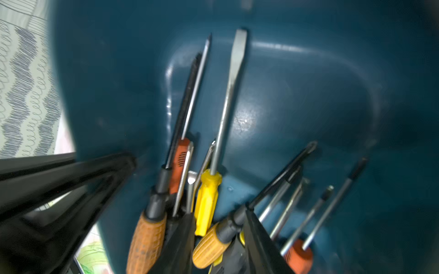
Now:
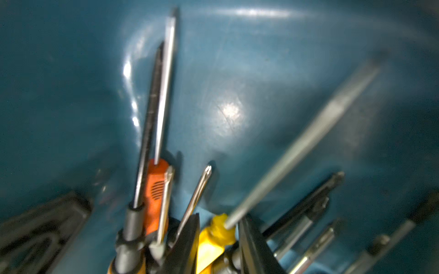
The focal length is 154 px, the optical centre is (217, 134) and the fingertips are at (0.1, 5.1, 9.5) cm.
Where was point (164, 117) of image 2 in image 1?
[192, 106]
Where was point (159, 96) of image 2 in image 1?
[193, 89]
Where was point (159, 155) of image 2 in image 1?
[185, 133]
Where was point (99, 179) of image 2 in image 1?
[141, 147]
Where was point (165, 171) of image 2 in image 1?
[188, 145]
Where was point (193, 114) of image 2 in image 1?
[211, 106]
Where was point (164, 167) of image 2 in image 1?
[187, 142]
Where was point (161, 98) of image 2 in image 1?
[193, 91]
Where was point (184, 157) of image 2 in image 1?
[201, 137]
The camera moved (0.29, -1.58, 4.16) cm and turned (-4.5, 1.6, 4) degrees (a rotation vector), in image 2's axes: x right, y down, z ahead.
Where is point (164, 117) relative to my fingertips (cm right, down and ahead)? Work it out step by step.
Same point in image 1: (192, 106)
Lens distortion: small, but non-square pixels can throw off triangulation
Depth ~ 8.4 cm
Right of the camera = (x - centre x) * depth / focal length = (164 - 217) * 8.4 / 154 = -2.9 cm
Down from the camera = (y - centre y) * depth / focal length = (117 - 134) * 8.4 / 154 = -0.9 cm
From the fingertips = (right, down, depth) - fingertips = (-2.9, -0.9, 8.4) - (0.1, 5.1, 9.5) = (-3.0, -6.0, -1.1) cm
Between the fingers? no
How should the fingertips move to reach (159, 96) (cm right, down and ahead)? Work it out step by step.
Same point in image 1: (193, 89)
Lens distortion: small
Without the rotation = (193, 89) rotated by (4.5, -1.6, -4) degrees = (184, 77)
Disparity in x = 184 - 159 = 25 px
Pixels from centre = 184 - 217 = -33 px
Depth = (focal length * move right - pixels from centre * move ahead) / disparity = (154 * 0.29 - (-33) * 4.16) / 25 = (44.66 - (-137.28)) / 25 = 181.94 / 25 = 7.3 cm
Right of the camera = (x - centre x) * depth / focal length = (159 - 217) * 7.3 / 154 = -2.7 cm
Down from the camera = (y - centre y) * depth / focal length = (96 - 134) * 7.3 / 154 = -1.8 cm
From the fingertips = (right, down, depth) - fingertips = (-2.7, -1.8, 7.3) - (0.1, 5.1, 9.5) = (-2.8, -6.9, -2.2) cm
Between the fingers? no
